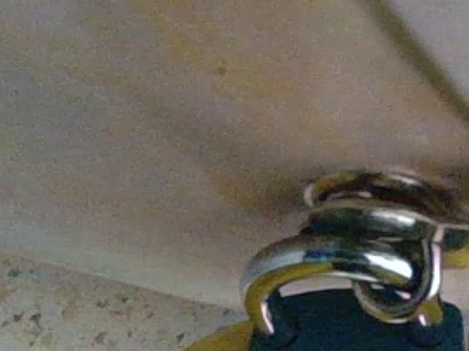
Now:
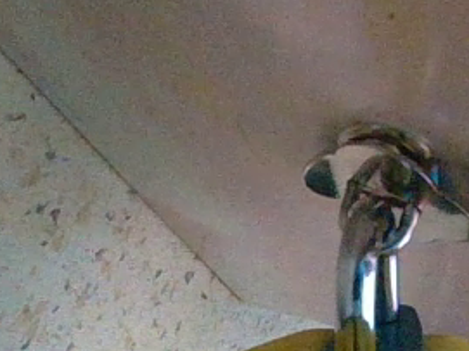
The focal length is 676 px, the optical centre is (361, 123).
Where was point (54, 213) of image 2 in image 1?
[35, 317]
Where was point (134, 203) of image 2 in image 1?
[127, 287]
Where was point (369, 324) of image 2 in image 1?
moved
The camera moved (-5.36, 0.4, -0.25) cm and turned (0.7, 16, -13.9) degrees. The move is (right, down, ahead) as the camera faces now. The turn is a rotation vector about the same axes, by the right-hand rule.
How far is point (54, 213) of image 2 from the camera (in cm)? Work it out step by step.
Match in image 1: (35, 317)
Lens distortion: small
Without the rotation = (35, 317) rotated by (-0.7, -16, 13.9) degrees = (-294, 240)
Disparity in x = -294 - 54 = -348 px
Pixels from centre = -294 - 361 = -655 px
Depth = (focal length * move right - pixels from centre * move ahead) / disparity = (676 * (-5.36) - (-655) * (-0.25)) / (-348) = (-3623.36 - 163.75) / (-348) = -3787.11 / (-348) = 10.9 cm
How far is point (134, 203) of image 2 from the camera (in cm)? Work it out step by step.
Match in image 1: (127, 287)
Lens distortion: small
Without the rotation = (127, 287) rotated by (-0.7, -16, 13.9) degrees = (-155, 227)
Disparity in x = -155 - 134 = -289 px
Pixels from centre = -155 - 361 = -516 px
Depth = (focal length * move right - pixels from centre * move ahead) / disparity = (676 * (-5.36) - (-516) * (-0.25)) / (-289) = (-3623.36 - 129) / (-289) = -3752.36 / (-289) = 13.0 cm
